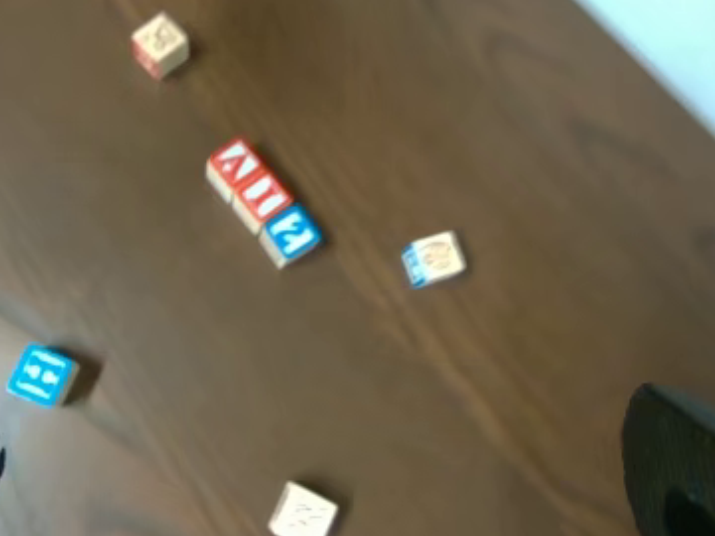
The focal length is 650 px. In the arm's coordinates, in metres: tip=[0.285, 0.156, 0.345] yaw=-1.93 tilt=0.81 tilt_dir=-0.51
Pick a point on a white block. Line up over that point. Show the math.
White block: at (302, 517)
Where the gripper would land: (220, 445)
Gap right in the picture ≈ 0.051 m
Gap up in the picture ≈ -0.041 m
Picture right, in the arm's axes = (cos(yaw), sin(yaw)) = (cos(-1.93), sin(-1.93)) = (-0.352, -0.936)
Picture up, in the arm's axes = (-sin(yaw), cos(yaw)) = (0.936, -0.352)
Move = gap right * picture right + gap up * picture up = 0.051 * (-0.352, -0.936) + (-0.041) * (0.936, -0.352) = (-0.056, -0.033) m
New position = tip + move = (0.285, 0.156) + (-0.056, -0.033) = (0.229, 0.123) m
Distance to move = sqrt((-0.056)^2 + (-0.033)^2) = 0.065 m
Already lined up (within 0.02 m)? 0.065 >= 0.02, so no
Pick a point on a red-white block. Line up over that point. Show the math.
Red-white block: at (233, 165)
Where the gripper would land: (220, 445)
Gap right in the picture ≈ -0.002 m
Gap up in the picture ≈ 0.185 m
Picture right, in the arm's axes = (cos(yaw), sin(yaw)) = (cos(-1.93), sin(-1.93)) = (-0.352, -0.936)
Picture up, in the arm's axes = (-sin(yaw), cos(yaw)) = (0.936, -0.352)
Move = gap right * picture right + gap up * picture up = -0.002 * (-0.352, -0.936) + 0.185 * (0.936, -0.352) = (0.174, -0.063) m
New position = tip + move = (0.285, 0.156) + (0.174, -0.063) = (0.459, 0.093) m
Distance to move = sqrt(0.174^2 + (-0.063)^2) = 0.185 m
Already lined up (within 0.02 m)? 0.185 >= 0.02, so no
